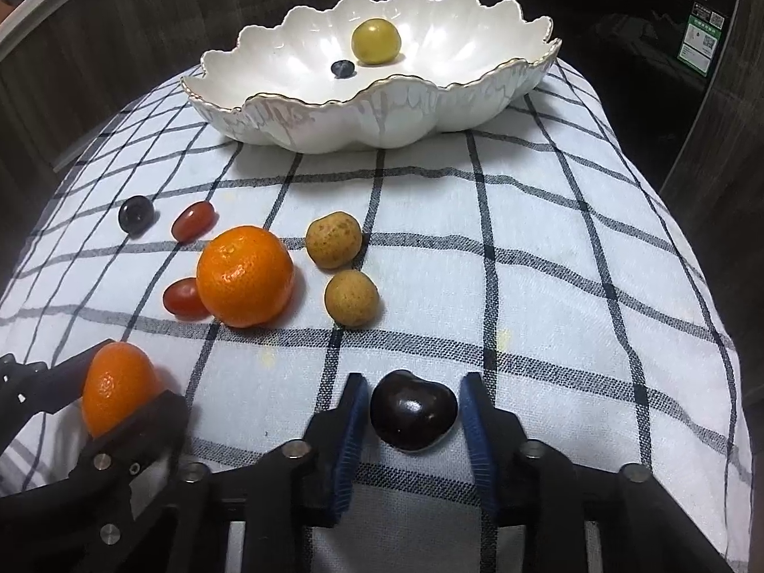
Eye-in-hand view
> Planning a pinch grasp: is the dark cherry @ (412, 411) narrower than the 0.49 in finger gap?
No
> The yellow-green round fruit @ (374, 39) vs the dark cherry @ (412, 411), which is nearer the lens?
The dark cherry
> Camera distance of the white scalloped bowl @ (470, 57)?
10.9 in
